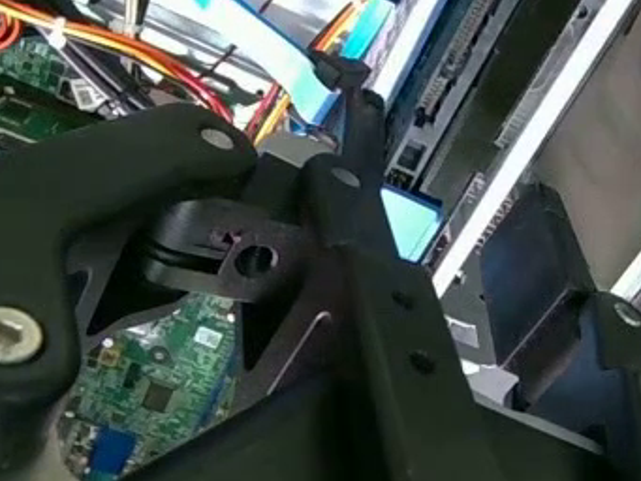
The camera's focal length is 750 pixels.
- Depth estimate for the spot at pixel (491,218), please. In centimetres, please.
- 19.6 cm.
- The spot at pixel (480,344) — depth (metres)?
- 0.227 m.
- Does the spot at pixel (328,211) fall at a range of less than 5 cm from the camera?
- No.
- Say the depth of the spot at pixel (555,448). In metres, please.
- 0.089 m.
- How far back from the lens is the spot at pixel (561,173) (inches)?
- 12.2 in.
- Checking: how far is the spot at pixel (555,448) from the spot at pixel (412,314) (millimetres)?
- 24 mm.
